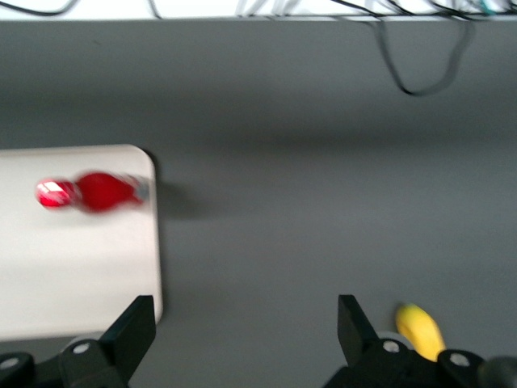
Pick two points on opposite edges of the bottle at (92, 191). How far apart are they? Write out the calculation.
Actual span ≈ 4.5 cm
Edges: (92, 171), (92, 212)
Span in pixels = 212 − 171 = 41 px
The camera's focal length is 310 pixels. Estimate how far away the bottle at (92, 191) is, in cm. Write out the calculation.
Distance from the camera = focal length × actual span ÷ span in pixels = 310 × 4.5 ÷ 41 = 34.0 cm
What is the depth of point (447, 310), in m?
0.489
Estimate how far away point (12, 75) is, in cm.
44.6
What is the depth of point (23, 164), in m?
0.446
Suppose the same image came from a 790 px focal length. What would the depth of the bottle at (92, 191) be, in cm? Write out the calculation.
Distance from the camera = focal length × actual span ÷ span in pixels = 790 × 4.5 ÷ 41 = 86.7 cm
